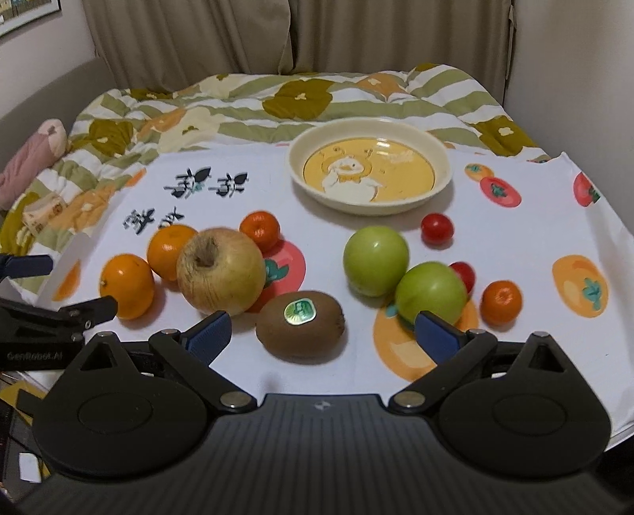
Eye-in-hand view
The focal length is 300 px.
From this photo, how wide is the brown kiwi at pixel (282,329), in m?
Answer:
Around 0.063m across.
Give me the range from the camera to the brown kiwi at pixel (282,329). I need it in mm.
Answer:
About 192mm.
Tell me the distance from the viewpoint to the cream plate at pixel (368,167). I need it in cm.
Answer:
About 35.5cm.
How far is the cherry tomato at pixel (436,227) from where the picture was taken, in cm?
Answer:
I'd say 26.0cm.
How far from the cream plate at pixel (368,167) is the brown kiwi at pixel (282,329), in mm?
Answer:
Approximately 240mm.
